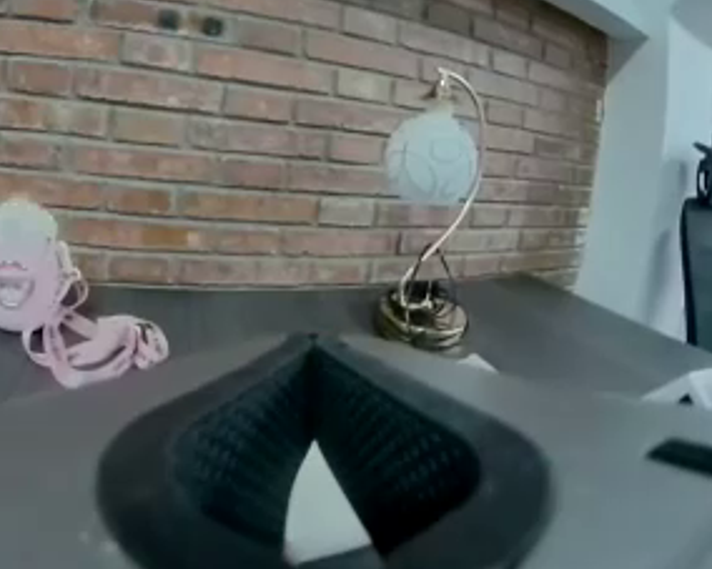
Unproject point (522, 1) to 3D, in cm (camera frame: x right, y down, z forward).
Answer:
(41.6, -62.2, 67.9)

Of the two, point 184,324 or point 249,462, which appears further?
point 184,324

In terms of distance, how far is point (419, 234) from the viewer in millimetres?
781

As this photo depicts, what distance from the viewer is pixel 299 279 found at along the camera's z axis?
0.70 m

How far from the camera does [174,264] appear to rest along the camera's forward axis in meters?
0.60

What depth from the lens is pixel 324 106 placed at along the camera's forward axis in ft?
1.94

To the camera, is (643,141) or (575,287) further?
(575,287)

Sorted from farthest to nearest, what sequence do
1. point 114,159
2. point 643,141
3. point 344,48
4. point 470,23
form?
point 643,141, point 470,23, point 344,48, point 114,159

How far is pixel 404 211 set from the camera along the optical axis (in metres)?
0.74

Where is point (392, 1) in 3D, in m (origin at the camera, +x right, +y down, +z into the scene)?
(0.080, -0.510, 0.562)

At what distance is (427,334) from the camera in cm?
58.7

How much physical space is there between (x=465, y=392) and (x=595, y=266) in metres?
1.17

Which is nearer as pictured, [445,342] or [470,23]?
[445,342]

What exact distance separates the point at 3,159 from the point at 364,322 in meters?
0.63

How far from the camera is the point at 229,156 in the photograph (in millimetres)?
561

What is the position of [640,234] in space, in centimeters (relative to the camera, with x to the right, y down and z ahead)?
(76.0, -8.3, 91.0)

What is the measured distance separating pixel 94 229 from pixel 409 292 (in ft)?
1.69

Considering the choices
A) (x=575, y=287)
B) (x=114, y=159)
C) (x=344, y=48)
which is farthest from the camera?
(x=575, y=287)

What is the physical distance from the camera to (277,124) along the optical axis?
1.874 ft

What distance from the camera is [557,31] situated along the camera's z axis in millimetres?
755

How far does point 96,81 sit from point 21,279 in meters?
0.31

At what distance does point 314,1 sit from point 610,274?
1040 millimetres

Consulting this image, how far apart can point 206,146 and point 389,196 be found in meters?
0.35
